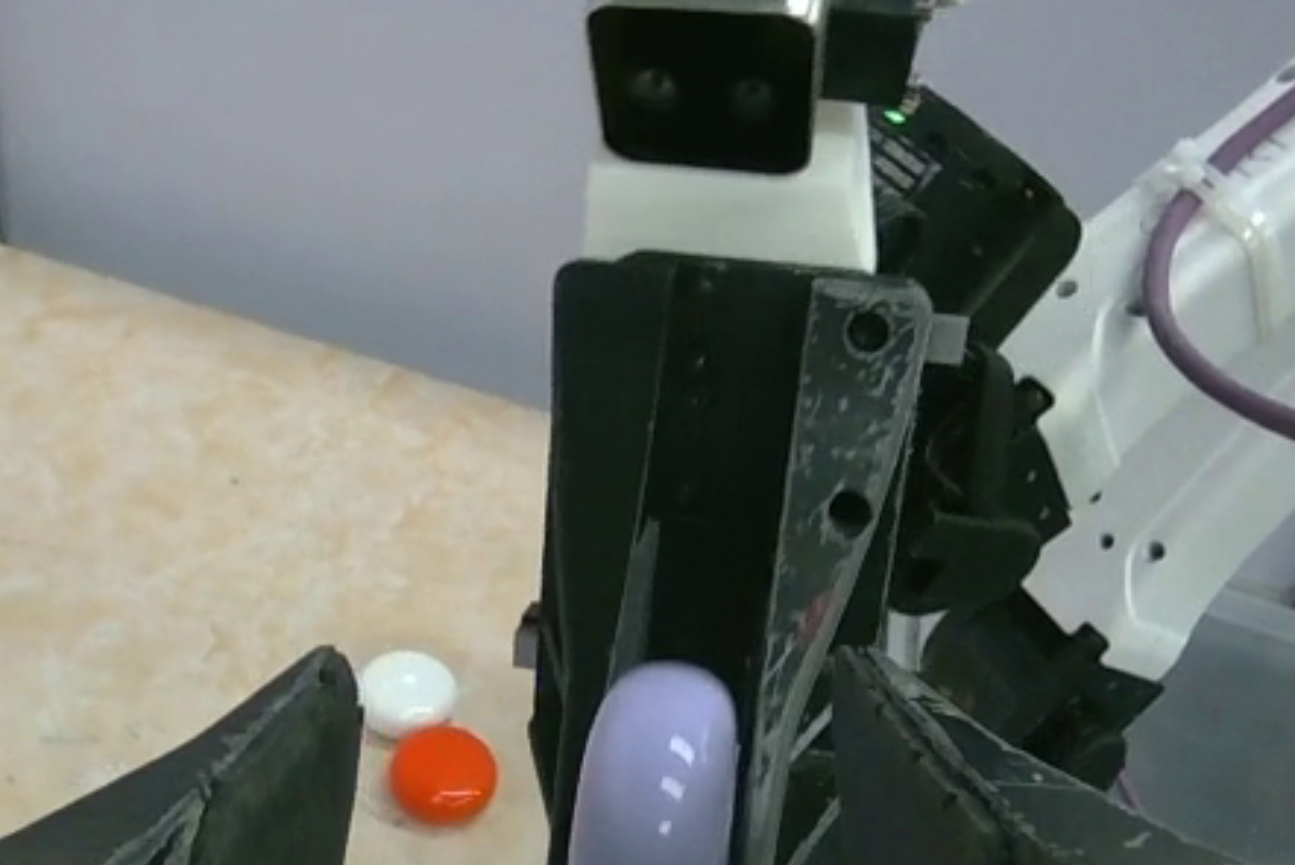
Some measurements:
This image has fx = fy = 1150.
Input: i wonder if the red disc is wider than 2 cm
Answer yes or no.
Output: Yes.
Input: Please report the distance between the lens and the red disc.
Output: About 51.0 cm.
